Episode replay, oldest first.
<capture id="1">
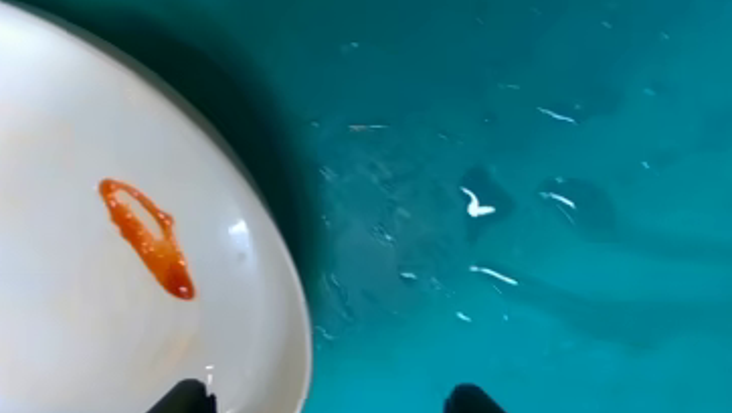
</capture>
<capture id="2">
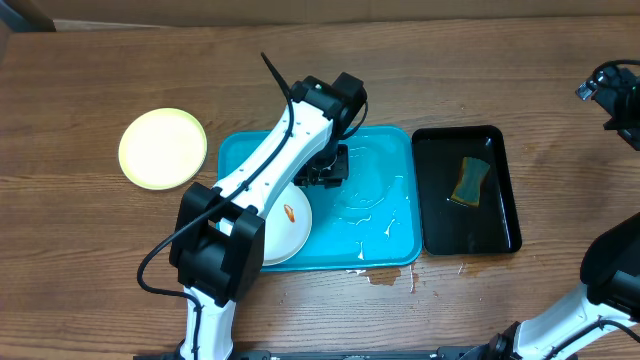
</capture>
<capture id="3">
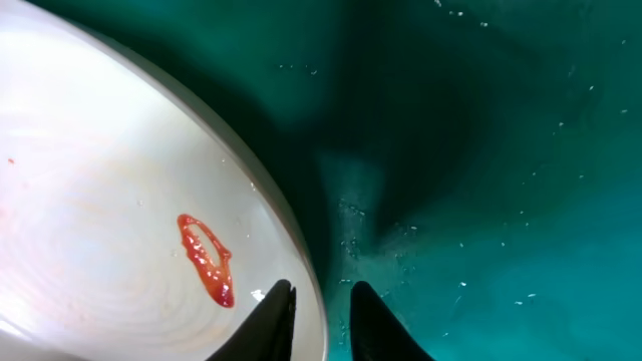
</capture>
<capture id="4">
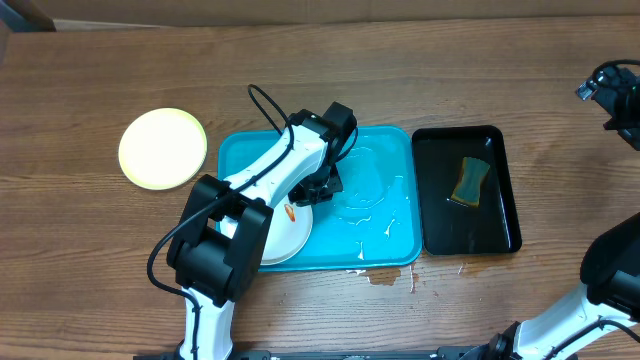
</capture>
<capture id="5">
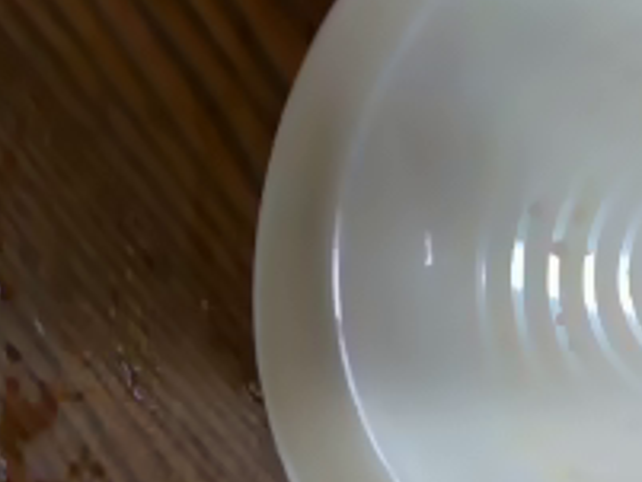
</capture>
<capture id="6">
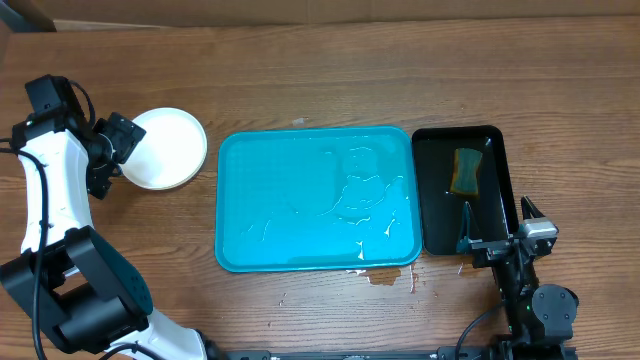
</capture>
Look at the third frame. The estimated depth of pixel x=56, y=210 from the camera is 119 millimetres.
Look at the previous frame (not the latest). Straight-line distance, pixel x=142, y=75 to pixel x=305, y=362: 61 millimetres.
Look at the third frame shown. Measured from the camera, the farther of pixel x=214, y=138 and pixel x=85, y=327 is pixel x=85, y=327.
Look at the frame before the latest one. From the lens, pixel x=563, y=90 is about 198 millimetres away.
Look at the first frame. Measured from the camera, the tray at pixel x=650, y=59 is 153 millimetres away.
